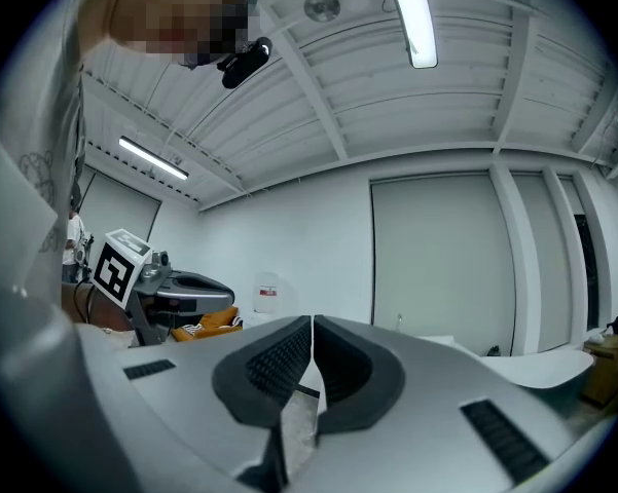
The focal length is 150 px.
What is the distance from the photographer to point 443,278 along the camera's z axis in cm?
119.1

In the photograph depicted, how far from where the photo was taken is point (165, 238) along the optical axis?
9.268ft

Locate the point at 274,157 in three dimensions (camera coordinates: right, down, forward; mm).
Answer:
(-489, -1233, 1951)

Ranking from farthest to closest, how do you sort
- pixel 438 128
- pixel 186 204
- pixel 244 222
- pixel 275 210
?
pixel 186 204
pixel 244 222
pixel 275 210
pixel 438 128

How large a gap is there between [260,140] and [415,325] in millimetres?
2660

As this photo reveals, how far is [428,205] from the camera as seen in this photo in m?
1.411

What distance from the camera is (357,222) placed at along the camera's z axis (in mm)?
1612

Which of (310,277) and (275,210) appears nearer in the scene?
(310,277)

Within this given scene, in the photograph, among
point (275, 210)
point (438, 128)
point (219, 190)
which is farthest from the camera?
point (219, 190)

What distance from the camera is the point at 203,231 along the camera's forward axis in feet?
10.790

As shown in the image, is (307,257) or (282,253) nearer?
(307,257)

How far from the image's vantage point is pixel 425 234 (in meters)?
1.371

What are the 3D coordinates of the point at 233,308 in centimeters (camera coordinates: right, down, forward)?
(-108.9, 90.9, 206.4)

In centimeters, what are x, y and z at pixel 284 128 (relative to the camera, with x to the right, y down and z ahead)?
(-28.4, -133.4, 149.6)

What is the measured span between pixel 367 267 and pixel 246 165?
2.221m

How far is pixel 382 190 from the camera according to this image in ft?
5.594

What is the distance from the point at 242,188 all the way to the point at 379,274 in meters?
2.534

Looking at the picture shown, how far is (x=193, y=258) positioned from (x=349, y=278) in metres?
3.557

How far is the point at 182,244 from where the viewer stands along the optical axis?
10.334 ft

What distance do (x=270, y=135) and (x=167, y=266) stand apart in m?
1.969

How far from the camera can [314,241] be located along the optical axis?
179.7cm

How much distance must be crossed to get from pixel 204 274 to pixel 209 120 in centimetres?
268.6

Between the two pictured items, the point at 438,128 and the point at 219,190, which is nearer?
the point at 438,128
